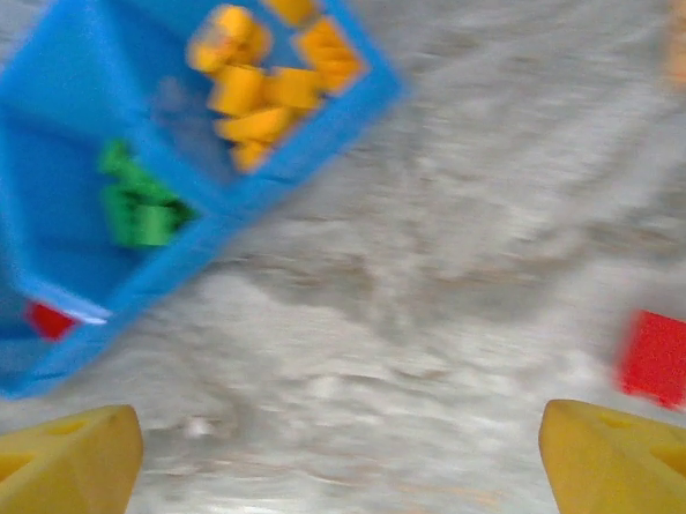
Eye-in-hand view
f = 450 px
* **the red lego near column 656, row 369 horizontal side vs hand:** Right.
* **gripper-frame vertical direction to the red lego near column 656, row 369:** Down.
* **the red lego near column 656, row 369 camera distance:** 21.8cm.
